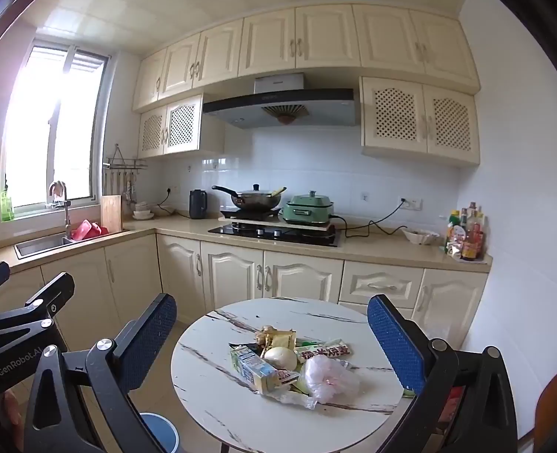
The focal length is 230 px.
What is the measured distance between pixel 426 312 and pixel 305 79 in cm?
142.9

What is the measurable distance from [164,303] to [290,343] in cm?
44.7

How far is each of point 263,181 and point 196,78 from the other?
36.30 inches

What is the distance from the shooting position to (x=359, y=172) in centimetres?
145.7

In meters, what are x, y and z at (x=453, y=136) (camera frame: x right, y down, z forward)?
(1.003, -0.513, 0.952)

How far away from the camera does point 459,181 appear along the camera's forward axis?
1.210 m

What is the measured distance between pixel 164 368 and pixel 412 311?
1.408 metres

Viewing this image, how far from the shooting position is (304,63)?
1.047 m

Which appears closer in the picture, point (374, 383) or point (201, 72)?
point (374, 383)

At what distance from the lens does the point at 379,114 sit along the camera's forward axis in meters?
1.078

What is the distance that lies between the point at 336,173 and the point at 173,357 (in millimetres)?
1419

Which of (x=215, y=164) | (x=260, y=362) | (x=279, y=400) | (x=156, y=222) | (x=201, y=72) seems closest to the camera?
(x=279, y=400)

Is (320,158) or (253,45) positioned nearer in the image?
(253,45)

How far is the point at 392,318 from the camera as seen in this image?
0.089 meters

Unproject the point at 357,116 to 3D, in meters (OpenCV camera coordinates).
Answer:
(0.518, -0.706, 1.303)

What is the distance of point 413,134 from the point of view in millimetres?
1038

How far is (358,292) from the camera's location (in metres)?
1.015

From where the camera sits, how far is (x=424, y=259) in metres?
0.920

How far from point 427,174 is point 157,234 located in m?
1.875

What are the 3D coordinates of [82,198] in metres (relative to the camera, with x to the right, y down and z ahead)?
(-1.562, -0.230, 1.332)

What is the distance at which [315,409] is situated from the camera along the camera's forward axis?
311mm

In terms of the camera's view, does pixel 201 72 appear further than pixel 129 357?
Yes

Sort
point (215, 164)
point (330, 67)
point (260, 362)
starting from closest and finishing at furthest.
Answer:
1. point (260, 362)
2. point (330, 67)
3. point (215, 164)
